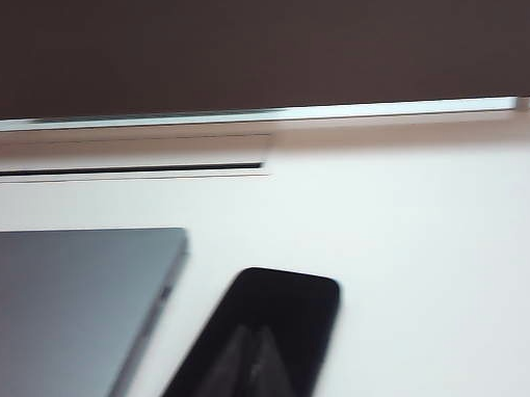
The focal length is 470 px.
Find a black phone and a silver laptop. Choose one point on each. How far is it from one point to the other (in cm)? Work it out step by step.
Black phone: at (277, 325), depth ≈ 30.2 cm
Silver laptop: at (62, 306), depth ≈ 32.2 cm
Offset across the image ≈ 14.7 cm
Depth offset = 32.2 - 30.2 = 2.0 cm
Total distance = √(offset across the image² + depth offset²) = √(14.7² + 2.0²) = 14.8 cm
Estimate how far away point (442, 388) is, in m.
0.267
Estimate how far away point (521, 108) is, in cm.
61.6
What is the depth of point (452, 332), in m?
0.302
